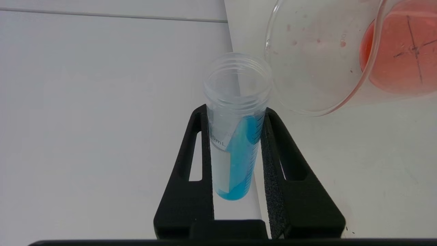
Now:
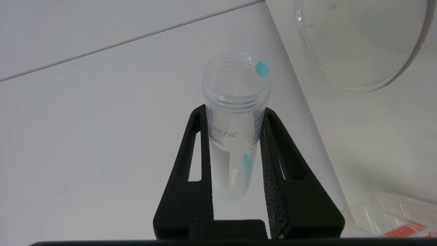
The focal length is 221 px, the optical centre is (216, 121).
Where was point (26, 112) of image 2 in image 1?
out of view
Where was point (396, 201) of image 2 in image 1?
hidden
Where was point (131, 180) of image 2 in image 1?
[39, 173]
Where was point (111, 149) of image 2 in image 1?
[19, 132]
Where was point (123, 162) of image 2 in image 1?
[32, 150]
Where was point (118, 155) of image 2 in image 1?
[27, 140]
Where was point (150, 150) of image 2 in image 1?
[72, 141]
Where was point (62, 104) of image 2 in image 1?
out of view
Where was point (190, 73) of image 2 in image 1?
[139, 69]
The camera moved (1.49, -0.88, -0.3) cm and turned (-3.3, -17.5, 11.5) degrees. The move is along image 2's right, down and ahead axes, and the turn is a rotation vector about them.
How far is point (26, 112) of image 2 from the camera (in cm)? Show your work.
Match in image 1: out of view, so can't triangulate
Estimated depth ≈ 38.7 cm
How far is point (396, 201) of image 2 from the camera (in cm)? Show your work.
Match in image 1: hidden, so can't triangulate
Estimated depth ≈ 24.7 cm
